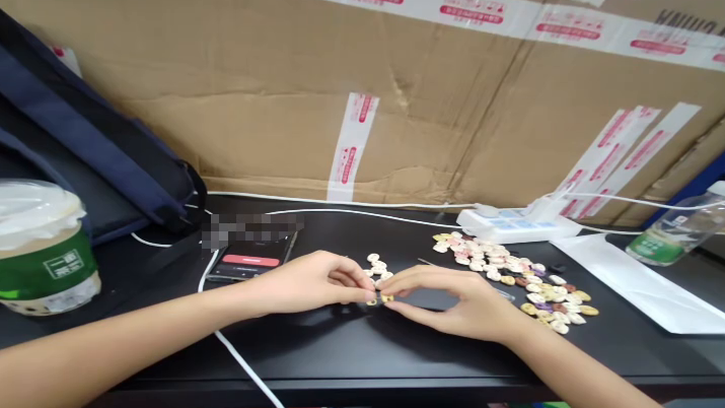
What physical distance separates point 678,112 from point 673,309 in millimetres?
404

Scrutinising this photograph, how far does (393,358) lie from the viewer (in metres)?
0.284

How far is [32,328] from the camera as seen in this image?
0.811ft

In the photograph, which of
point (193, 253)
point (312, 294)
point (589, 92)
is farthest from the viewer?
point (589, 92)

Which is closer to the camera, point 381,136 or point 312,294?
point 312,294

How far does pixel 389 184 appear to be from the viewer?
1.904 ft

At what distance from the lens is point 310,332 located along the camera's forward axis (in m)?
0.291

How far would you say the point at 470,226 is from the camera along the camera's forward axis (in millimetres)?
536

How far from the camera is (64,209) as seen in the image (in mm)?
232

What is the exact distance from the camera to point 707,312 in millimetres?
404

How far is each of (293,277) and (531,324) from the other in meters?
0.212

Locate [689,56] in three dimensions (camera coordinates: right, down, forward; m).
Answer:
(0.441, -0.254, 0.510)

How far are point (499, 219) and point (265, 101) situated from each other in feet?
1.397

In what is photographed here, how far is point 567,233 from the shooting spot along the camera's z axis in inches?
22.24

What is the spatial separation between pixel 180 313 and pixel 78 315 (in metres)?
0.165

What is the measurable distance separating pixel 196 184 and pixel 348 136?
251mm

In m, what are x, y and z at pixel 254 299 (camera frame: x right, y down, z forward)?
(-0.081, 0.094, 0.226)

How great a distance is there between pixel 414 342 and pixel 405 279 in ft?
0.282

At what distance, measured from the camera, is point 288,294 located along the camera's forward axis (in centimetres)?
23.7

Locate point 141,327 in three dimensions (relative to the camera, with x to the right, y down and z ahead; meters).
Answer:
(-0.146, 0.107, 0.191)

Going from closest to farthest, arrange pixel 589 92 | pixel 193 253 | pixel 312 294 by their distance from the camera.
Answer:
pixel 312 294 < pixel 193 253 < pixel 589 92

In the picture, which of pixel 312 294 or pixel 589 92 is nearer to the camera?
pixel 312 294
